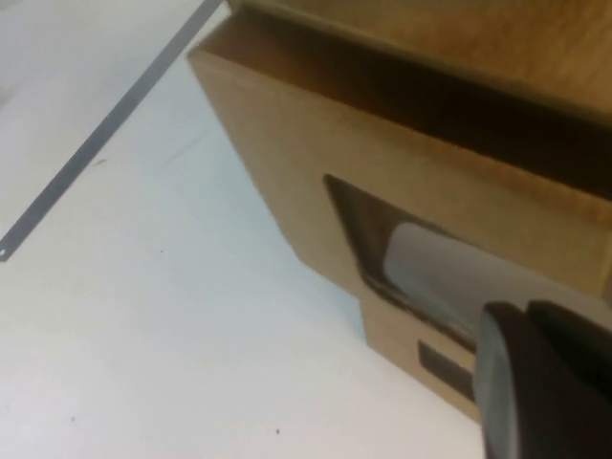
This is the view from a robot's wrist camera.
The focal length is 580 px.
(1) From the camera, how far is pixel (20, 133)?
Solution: About 72.6 centimeters.
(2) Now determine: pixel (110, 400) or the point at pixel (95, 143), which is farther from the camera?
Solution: The point at pixel (95, 143).
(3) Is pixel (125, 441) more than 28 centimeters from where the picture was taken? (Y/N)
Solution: Y.
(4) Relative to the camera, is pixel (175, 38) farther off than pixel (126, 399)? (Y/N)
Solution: Y.
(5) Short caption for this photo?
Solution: Brown cardboard box on a white surface
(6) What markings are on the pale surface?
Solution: Small dark specks and a long grey line
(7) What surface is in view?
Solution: A white, slightly marked surface
